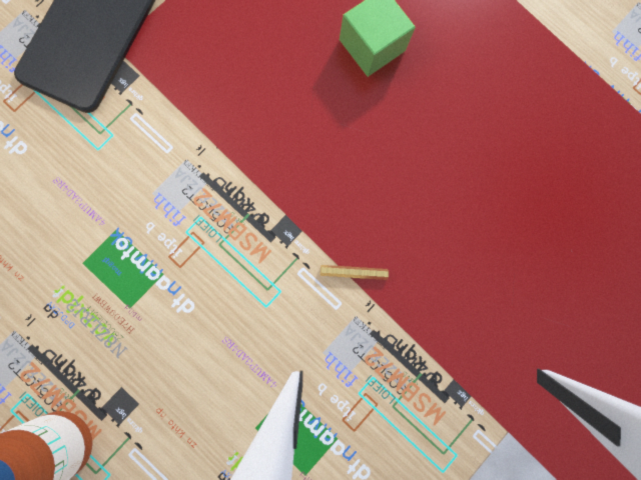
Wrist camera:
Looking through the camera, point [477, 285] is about 41.2 cm away.
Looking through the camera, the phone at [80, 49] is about 41.4 cm away.
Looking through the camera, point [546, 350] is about 40.8 cm away.
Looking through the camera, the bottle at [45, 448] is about 32.2 cm away.
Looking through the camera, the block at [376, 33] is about 39.4 cm away.
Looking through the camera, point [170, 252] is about 40.5 cm away.
